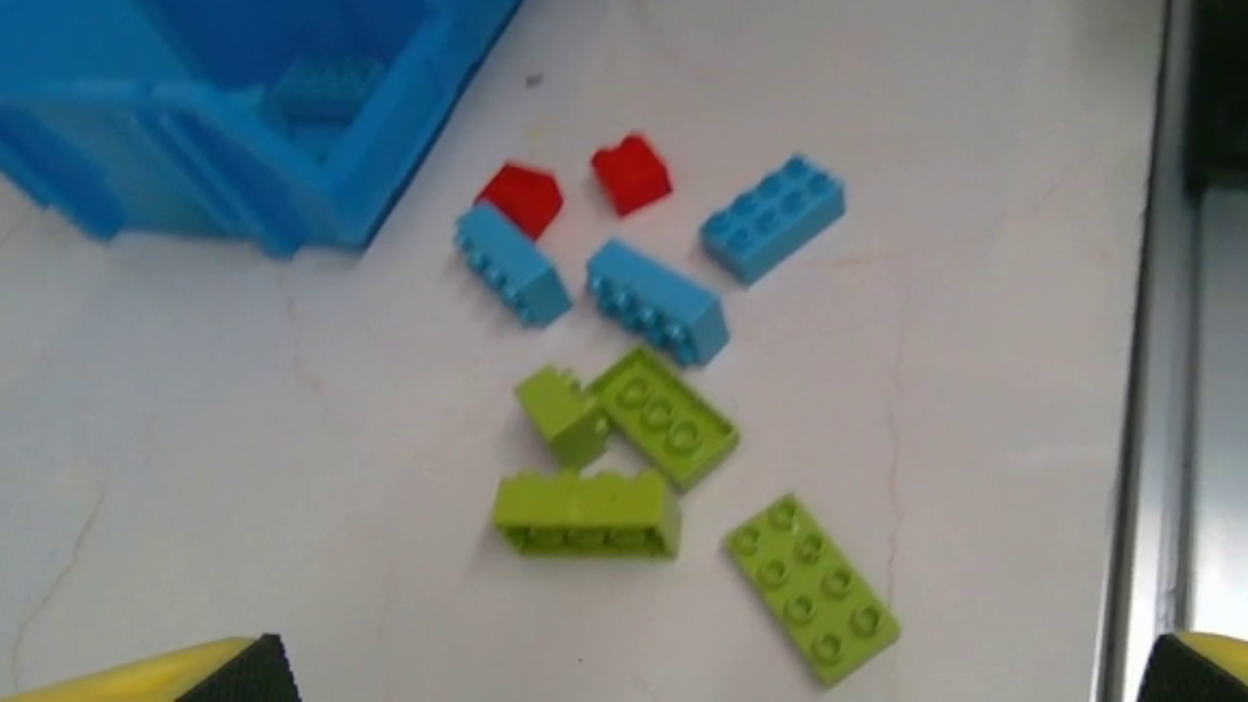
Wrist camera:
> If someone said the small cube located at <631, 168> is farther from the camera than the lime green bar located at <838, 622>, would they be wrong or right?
right
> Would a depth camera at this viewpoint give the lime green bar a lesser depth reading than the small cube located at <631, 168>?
yes
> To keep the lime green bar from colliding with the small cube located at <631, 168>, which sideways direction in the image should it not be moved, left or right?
left
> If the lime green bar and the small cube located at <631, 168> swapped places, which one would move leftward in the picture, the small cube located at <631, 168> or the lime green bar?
the lime green bar
